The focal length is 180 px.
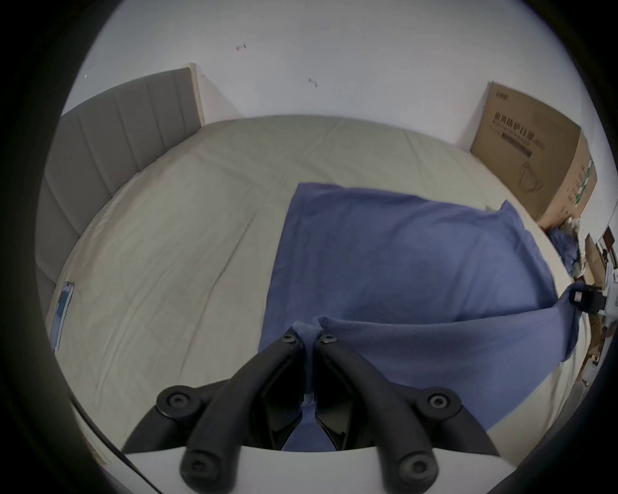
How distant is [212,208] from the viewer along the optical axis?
25.6 centimetres

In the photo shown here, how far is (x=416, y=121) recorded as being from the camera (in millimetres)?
669

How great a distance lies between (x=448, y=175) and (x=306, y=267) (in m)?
0.474

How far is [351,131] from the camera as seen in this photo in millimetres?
537

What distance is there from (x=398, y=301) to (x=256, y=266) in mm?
155

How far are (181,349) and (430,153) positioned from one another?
0.750 m

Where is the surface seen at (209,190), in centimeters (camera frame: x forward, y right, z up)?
(29.1, -18.3, 10.5)

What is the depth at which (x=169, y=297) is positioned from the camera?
0.533ft

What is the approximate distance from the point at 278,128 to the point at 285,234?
0.510 metres

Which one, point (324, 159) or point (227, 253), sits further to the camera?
point (324, 159)

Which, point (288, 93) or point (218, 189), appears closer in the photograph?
point (218, 189)

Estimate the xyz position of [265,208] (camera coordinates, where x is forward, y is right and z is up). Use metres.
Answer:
(0.255, -0.063, 0.057)

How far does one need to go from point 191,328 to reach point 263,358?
0.409ft

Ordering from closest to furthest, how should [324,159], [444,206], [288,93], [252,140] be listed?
[444,206]
[324,159]
[252,140]
[288,93]

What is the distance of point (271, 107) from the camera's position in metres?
0.708

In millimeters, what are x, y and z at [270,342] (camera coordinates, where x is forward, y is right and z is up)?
(143, -34, -83)

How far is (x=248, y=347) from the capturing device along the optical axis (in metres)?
0.140

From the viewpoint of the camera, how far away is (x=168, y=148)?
53.4cm

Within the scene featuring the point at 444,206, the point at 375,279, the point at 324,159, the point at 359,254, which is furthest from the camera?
the point at 324,159

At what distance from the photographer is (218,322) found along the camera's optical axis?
152mm

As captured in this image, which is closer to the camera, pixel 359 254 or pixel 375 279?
pixel 375 279

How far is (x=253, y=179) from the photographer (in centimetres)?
30.6

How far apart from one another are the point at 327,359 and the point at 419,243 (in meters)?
0.210
